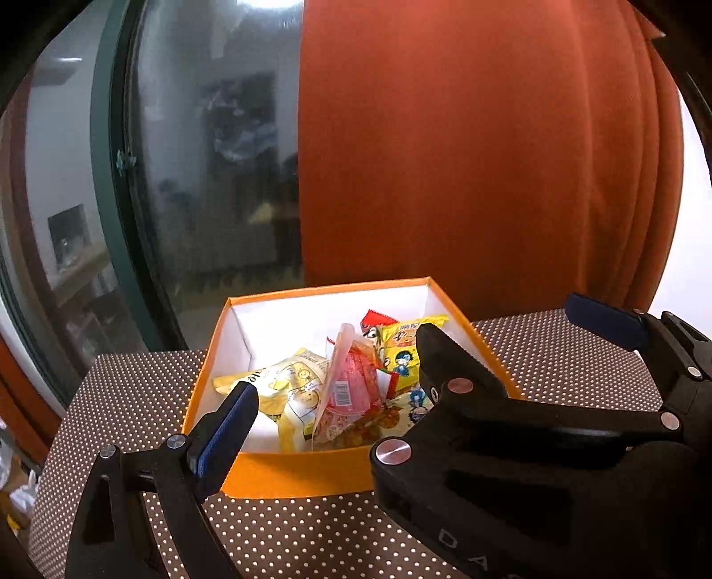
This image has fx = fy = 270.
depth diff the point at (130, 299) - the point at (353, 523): 19.1 centimetres
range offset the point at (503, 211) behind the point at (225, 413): 26.1 centimetres
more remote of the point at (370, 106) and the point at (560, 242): the point at (560, 242)
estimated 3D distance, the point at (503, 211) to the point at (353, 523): 43.6 centimetres
